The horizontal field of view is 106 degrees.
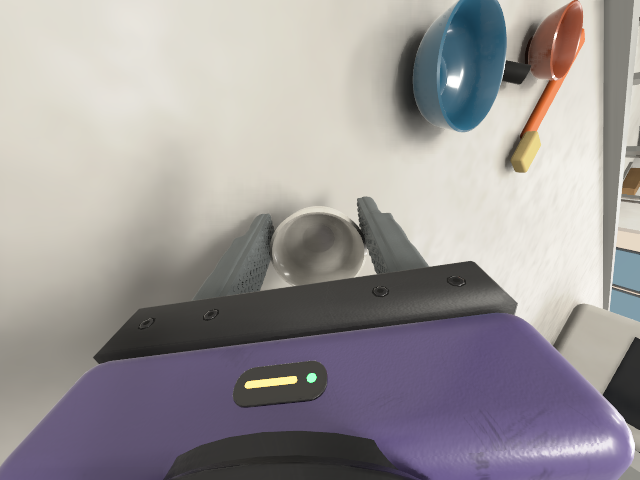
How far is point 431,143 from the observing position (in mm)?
295

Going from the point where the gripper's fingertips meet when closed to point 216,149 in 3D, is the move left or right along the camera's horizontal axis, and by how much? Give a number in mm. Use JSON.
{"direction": "left", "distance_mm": 71}

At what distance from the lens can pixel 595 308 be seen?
1232 mm

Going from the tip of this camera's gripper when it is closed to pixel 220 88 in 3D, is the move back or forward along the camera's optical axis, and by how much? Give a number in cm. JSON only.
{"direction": "back", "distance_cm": 2.1}

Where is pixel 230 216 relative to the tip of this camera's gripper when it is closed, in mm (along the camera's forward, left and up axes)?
(8, 68, 4)

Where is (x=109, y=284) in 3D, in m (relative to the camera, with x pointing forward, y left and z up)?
(0.164, 0.143, -0.030)

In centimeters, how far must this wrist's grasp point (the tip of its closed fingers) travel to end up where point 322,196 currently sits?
5.6

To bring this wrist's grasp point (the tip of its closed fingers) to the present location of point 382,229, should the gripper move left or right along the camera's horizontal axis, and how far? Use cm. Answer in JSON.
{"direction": "right", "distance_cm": 3.5}

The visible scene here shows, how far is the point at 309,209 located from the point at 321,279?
0.060 meters

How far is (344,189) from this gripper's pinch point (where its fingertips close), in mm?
76

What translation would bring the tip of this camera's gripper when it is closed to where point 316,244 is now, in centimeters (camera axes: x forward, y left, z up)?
(0.2, -0.1, -1.9)

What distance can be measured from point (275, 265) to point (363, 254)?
6.1 cm

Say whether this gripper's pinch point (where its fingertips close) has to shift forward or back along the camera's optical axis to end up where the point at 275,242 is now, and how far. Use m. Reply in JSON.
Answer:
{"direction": "back", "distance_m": 0.025}

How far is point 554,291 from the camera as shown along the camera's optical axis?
36.43 inches

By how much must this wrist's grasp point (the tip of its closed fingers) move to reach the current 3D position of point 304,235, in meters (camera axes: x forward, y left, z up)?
(-0.001, 0.008, -0.012)

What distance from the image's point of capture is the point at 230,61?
163mm

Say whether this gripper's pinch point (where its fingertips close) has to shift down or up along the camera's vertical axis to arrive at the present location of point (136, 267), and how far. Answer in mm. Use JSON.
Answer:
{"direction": "down", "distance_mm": 34}

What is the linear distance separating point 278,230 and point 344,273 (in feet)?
0.194

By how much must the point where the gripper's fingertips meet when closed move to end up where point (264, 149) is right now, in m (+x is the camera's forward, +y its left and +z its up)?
(0.007, 0.041, 0.057)

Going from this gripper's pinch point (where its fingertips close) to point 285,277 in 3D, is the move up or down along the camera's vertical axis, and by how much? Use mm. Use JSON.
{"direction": "down", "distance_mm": 42}
